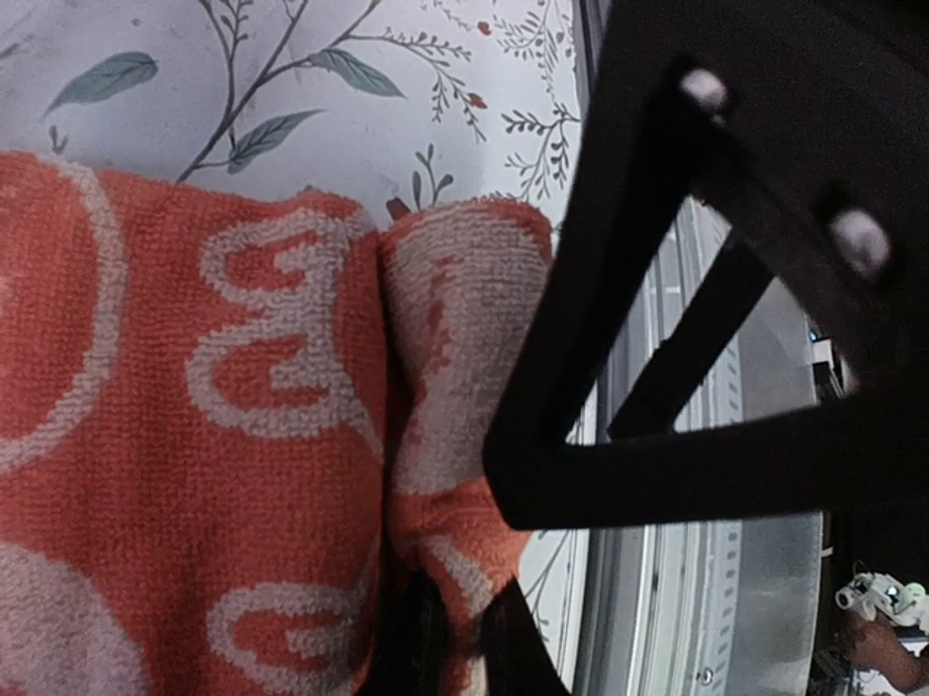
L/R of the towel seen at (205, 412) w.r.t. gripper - left
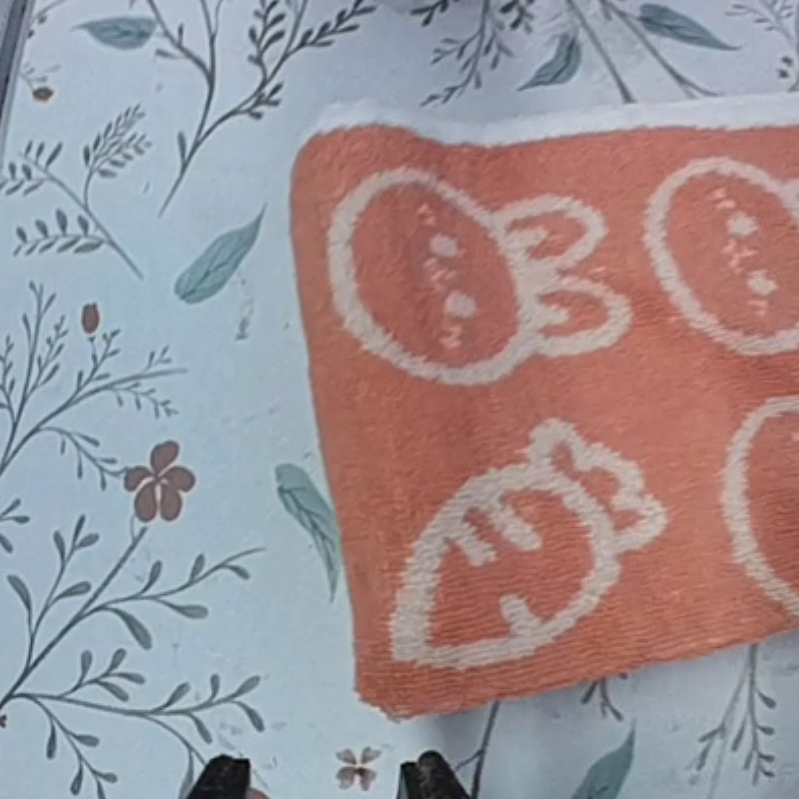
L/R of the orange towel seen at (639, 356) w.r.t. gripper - right
